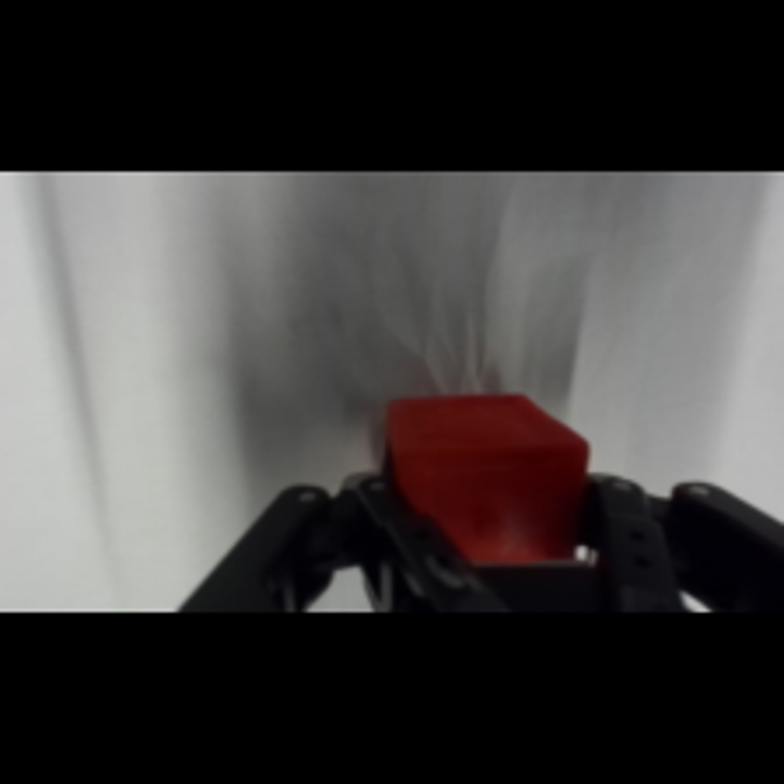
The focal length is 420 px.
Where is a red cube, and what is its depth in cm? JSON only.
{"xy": [481, 470], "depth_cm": 11.5}
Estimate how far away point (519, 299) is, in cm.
17.8
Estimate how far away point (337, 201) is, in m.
0.162
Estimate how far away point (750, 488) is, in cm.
21.2
